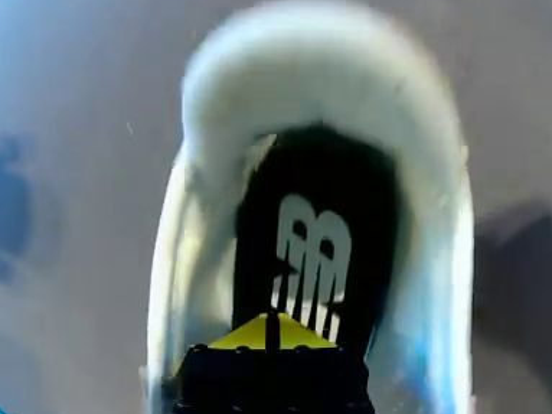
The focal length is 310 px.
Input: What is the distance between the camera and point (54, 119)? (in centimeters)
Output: 18.7 centimeters
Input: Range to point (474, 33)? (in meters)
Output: 0.141 meters
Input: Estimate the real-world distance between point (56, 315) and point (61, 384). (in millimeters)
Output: 69 millimeters
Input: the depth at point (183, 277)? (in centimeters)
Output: 7.8 centimeters
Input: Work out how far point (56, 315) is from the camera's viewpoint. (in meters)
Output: 0.178 meters
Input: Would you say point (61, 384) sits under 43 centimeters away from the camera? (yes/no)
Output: Yes
